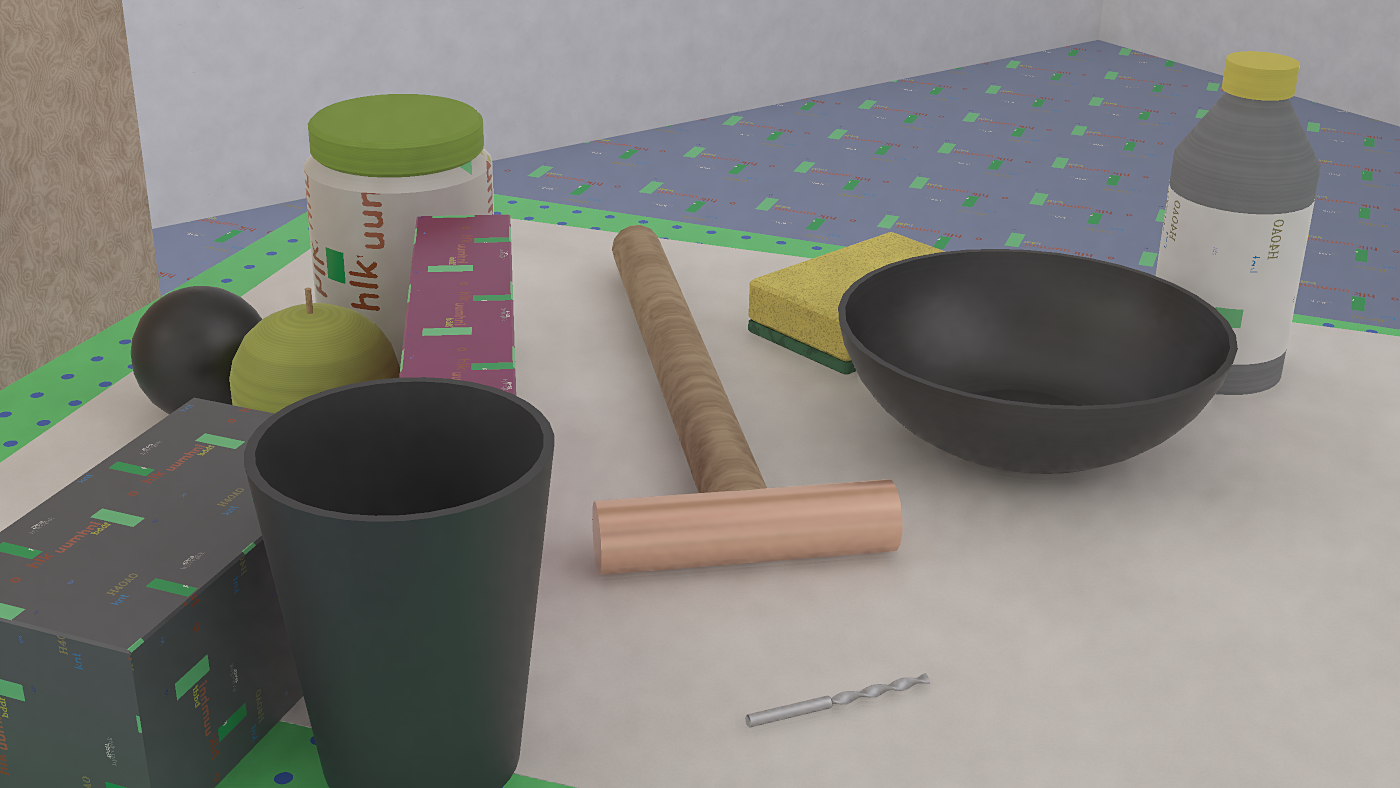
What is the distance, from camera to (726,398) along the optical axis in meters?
0.699

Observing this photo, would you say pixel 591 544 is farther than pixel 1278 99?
No

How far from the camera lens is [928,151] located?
3943 millimetres

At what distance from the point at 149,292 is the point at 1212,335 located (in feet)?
2.275

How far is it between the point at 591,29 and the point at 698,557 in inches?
132.69

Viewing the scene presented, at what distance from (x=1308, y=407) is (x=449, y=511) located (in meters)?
0.453

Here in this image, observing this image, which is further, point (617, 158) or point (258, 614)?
point (617, 158)

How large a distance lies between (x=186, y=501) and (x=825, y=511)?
0.730 feet

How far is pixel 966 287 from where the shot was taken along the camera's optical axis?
76.9 cm

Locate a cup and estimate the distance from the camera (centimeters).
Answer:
(411, 587), 44.8 centimeters

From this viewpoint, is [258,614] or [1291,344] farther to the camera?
[1291,344]

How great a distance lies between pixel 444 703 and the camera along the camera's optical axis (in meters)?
0.473

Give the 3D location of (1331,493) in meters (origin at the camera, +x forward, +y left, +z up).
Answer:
(0.679, -0.252, -0.040)

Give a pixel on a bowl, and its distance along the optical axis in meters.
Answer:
[1034,355], 0.763 meters

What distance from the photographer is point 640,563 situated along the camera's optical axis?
60.6cm

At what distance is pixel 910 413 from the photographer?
2.174 feet

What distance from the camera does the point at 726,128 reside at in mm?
4073

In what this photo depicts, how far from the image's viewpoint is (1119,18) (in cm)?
481.1

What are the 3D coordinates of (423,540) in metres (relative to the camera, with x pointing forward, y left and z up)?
(0.441, 0.072, -0.038)
